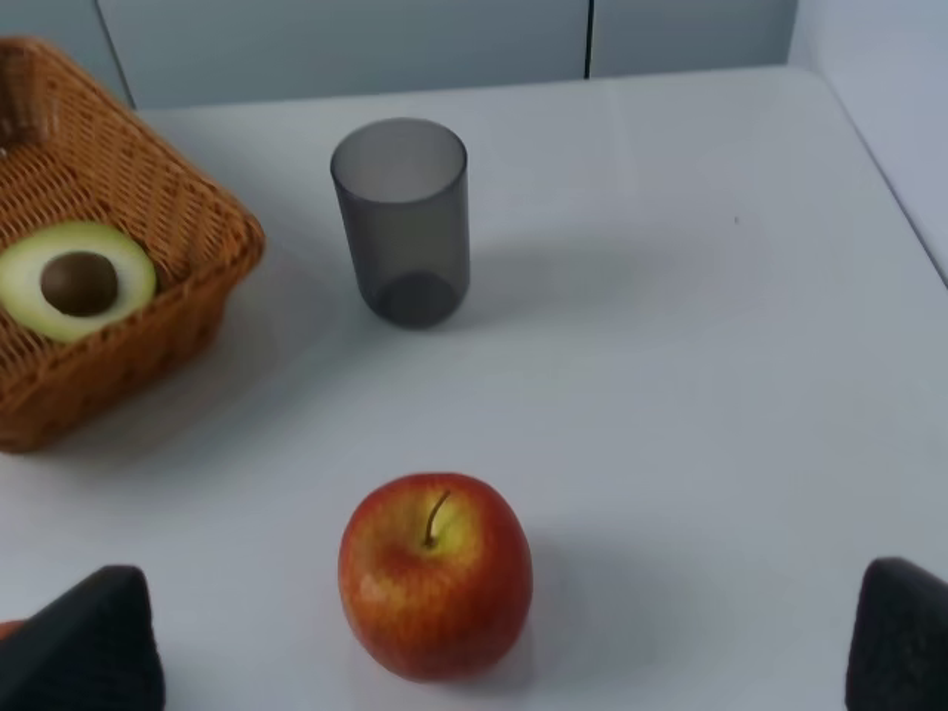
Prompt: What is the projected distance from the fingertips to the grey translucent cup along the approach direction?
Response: 401 millimeters

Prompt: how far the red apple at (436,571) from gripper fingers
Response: 223 millimeters

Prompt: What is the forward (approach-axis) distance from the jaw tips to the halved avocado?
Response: 347 millimeters

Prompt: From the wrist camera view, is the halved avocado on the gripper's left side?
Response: yep

